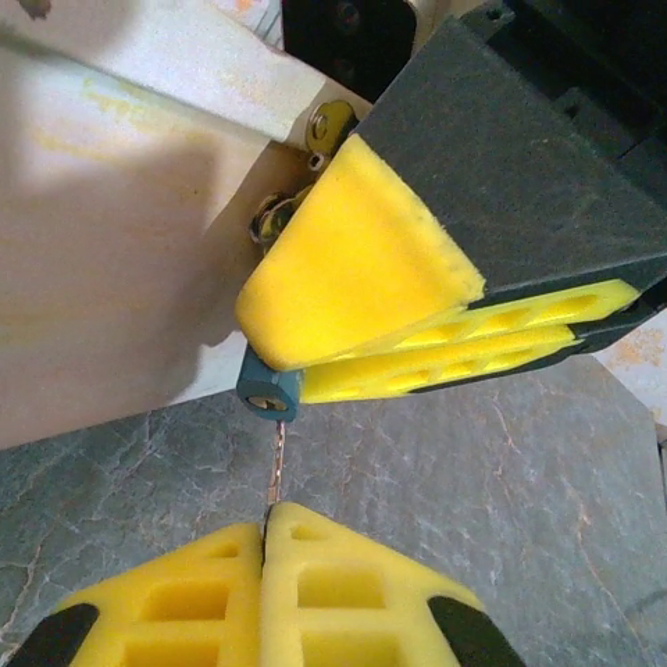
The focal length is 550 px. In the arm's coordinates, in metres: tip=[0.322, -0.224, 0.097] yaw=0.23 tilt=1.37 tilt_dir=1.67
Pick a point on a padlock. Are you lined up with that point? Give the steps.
Padlock: at (271, 385)
Spot straight below the gripper: below the image
Gap right in the image ≈ -0.006 m
Gap up in the image ≈ 0.022 m
Image right, in the arm's axes = (cos(yaw), sin(yaw)) = (cos(0.23), sin(0.23)) = (0.974, 0.228)
Image up, in the arm's axes = (-sin(yaw), cos(yaw)) = (-0.228, 0.974)
Move = gap right × image right + gap up × image up = -0.006 × (0.974, 0.228) + 0.022 × (-0.228, 0.974) = (-0.011, 0.020) m
New position = tip + move = (0.322, -0.224) + (-0.011, 0.020) = (0.311, -0.204) m
Length of the move = √((-0.011)² + 0.020²) = 0.023 m
Lined up (within 0.02 m)? 0.023 ≥ 0.02, so no
